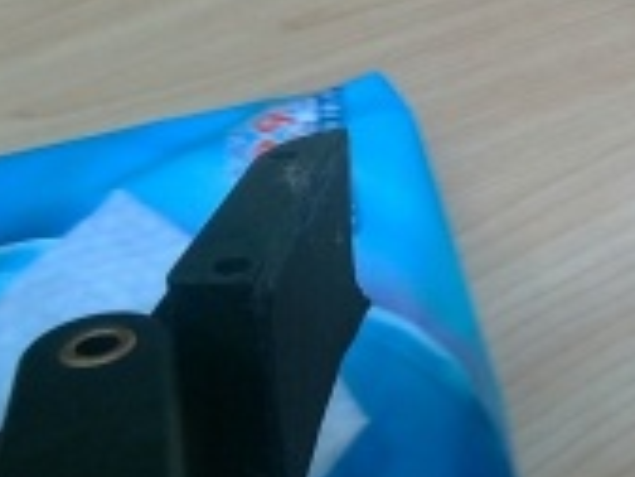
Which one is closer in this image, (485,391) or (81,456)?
(81,456)

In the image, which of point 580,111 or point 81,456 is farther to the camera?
point 580,111

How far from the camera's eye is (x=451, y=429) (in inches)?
5.51

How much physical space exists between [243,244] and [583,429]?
146 mm

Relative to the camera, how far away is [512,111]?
0.252 meters

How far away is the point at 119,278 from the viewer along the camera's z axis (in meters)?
0.149

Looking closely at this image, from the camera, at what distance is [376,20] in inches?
11.17

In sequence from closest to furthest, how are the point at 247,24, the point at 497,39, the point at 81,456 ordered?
the point at 81,456, the point at 497,39, the point at 247,24

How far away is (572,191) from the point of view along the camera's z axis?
0.233 m

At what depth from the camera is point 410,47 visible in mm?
275

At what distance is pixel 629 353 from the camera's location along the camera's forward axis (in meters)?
0.205

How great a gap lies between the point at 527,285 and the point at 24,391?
171 millimetres

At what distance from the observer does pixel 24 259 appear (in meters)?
0.160

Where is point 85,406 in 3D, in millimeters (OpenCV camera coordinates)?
(-17, 12, 66)

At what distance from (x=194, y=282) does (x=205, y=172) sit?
97 millimetres

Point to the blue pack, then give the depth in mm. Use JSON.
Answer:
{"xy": [20, 285], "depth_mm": 152}

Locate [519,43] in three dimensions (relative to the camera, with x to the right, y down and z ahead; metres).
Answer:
(0.068, -0.066, 0.267)
